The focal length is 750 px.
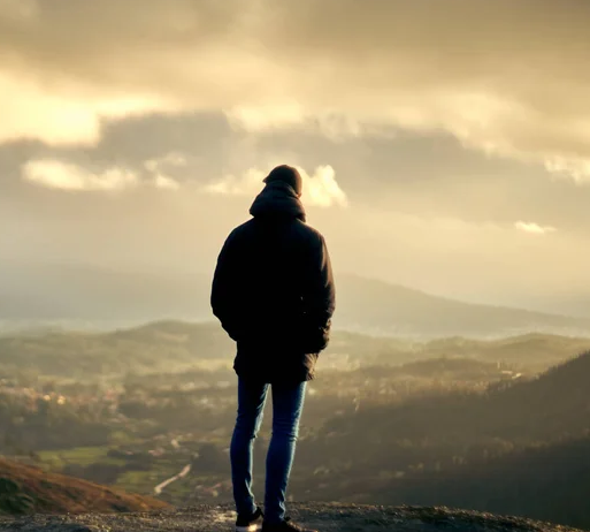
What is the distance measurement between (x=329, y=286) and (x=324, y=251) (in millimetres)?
442

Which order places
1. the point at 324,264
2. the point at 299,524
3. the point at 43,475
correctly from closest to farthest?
1. the point at 324,264
2. the point at 299,524
3. the point at 43,475

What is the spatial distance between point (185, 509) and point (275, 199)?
6.14 meters

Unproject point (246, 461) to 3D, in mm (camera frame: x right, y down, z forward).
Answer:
(-635, 2558, 9845)

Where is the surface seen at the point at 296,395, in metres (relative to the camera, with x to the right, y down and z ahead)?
(0.01, 1.62, 9.41)

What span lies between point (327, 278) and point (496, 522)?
5531 mm

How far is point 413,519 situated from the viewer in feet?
39.2

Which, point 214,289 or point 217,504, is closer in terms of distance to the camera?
point 214,289

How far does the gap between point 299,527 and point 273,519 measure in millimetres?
444

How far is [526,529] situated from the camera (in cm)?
1167

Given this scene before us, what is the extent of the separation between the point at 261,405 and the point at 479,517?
15.6 ft

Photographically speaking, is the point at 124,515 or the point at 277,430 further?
the point at 124,515

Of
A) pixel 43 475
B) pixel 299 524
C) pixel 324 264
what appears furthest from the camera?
pixel 43 475

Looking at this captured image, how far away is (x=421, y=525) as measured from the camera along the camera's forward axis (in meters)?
11.7

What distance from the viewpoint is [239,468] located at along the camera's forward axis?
32.4 ft

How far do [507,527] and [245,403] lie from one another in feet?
16.4

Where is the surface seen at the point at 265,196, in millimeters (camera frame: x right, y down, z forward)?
(-378, -877, 9489)

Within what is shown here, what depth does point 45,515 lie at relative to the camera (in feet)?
38.0

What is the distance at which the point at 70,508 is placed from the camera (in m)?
44.0

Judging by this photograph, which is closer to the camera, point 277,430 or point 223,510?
point 277,430

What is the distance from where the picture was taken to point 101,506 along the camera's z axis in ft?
178

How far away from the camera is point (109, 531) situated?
1018 cm

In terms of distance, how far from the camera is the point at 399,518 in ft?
39.2
